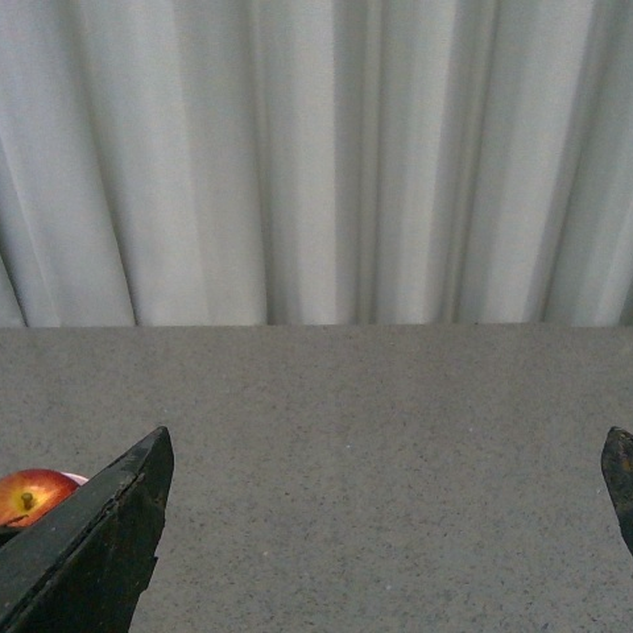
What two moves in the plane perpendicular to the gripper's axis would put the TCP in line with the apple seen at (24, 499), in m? Left: 0.213 m; down: 0.203 m
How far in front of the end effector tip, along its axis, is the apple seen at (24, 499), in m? Approximately 0.162 m
